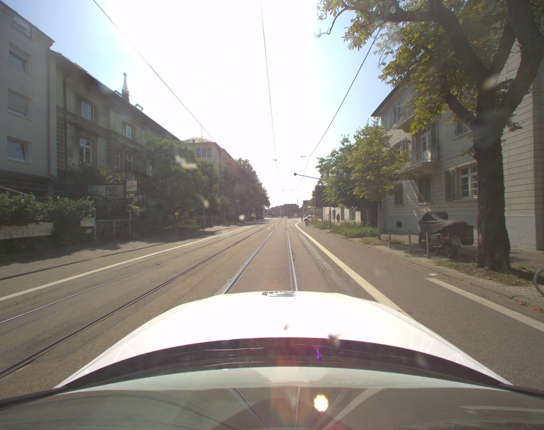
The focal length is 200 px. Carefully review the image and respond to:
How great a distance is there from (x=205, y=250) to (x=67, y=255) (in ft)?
19.7

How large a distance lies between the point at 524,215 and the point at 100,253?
18.1 m

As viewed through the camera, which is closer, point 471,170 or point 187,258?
point 187,258

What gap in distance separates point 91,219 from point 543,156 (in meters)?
20.4

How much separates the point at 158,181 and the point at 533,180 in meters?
24.2

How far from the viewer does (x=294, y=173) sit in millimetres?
23309

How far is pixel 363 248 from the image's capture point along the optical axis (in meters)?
9.64

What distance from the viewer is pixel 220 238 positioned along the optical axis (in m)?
15.1

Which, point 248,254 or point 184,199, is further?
point 184,199

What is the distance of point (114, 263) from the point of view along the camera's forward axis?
288 inches

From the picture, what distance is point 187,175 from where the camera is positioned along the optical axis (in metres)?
19.2

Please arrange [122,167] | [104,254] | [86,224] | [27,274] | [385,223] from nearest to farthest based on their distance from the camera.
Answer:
1. [27,274]
2. [104,254]
3. [86,224]
4. [385,223]
5. [122,167]

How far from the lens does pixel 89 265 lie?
7.15 meters

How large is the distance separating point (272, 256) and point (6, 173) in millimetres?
16239

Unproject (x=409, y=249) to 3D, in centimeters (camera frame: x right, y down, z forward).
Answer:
(579, 150, 879)

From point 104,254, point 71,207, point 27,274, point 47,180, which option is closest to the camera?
point 27,274

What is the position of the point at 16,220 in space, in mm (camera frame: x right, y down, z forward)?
(-10311, 283, 8077)

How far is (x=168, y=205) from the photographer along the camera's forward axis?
18.5 metres

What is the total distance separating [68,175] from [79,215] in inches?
255

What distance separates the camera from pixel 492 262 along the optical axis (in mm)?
4968

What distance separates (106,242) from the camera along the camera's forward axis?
13207 millimetres

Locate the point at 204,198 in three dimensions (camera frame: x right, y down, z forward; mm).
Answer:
(-8207, -1803, 23563)
